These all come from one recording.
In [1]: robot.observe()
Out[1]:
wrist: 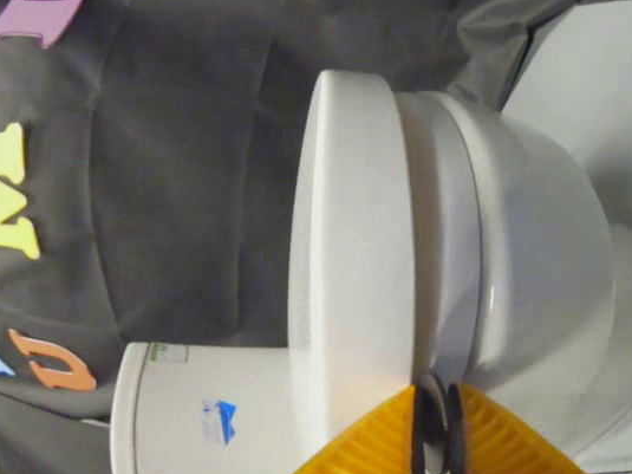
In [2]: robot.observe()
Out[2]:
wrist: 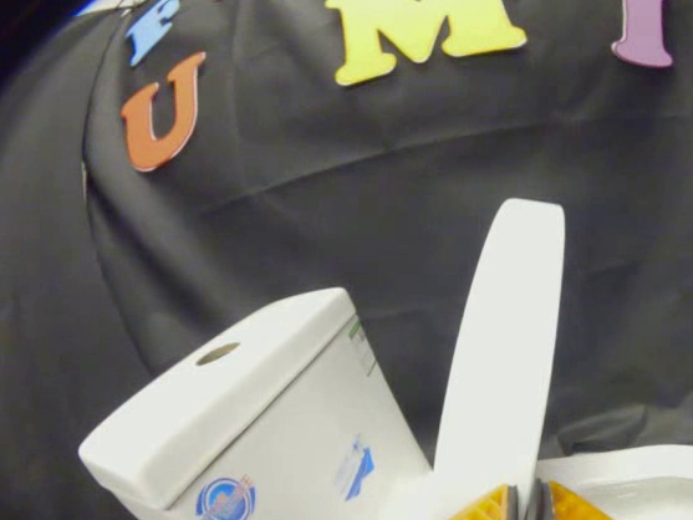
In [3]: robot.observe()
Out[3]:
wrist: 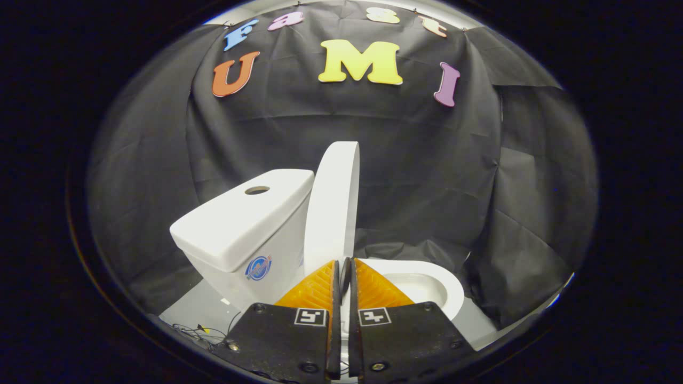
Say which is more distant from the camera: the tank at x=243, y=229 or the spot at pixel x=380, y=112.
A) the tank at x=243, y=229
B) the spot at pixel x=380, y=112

B) the spot at pixel x=380, y=112

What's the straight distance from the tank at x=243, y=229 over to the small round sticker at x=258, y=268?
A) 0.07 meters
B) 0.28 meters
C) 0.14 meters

A) 0.07 meters

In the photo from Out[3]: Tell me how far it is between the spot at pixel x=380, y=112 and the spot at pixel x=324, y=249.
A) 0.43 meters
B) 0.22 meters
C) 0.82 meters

C) 0.82 meters

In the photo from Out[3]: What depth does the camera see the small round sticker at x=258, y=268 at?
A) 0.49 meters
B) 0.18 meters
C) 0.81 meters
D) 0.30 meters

B) 0.18 meters

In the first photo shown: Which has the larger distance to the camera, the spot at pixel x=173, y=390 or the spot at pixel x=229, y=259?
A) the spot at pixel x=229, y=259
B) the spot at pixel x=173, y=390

A) the spot at pixel x=229, y=259

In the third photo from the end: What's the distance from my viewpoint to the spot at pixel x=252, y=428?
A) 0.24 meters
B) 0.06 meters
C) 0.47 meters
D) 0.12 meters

C) 0.47 meters

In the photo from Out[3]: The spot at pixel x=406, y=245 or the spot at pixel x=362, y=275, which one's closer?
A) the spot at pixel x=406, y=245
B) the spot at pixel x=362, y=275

B) the spot at pixel x=362, y=275

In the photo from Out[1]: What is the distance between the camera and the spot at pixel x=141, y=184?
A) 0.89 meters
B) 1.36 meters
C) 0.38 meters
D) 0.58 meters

A) 0.89 meters

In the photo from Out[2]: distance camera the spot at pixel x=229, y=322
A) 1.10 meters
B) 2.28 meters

A) 1.10 meters

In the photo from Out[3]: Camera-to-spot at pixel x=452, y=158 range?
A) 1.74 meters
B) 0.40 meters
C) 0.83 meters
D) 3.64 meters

C) 0.83 meters

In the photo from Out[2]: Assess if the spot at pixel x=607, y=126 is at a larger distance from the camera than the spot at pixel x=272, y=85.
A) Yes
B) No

B) No

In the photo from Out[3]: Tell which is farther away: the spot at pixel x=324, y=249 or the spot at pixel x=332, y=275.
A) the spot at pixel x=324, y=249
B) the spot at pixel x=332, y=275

A) the spot at pixel x=324, y=249

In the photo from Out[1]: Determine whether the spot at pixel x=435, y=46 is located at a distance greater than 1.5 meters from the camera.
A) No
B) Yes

A) No

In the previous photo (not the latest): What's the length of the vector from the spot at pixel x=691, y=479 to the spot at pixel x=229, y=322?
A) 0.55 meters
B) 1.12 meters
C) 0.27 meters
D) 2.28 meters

B) 1.12 meters

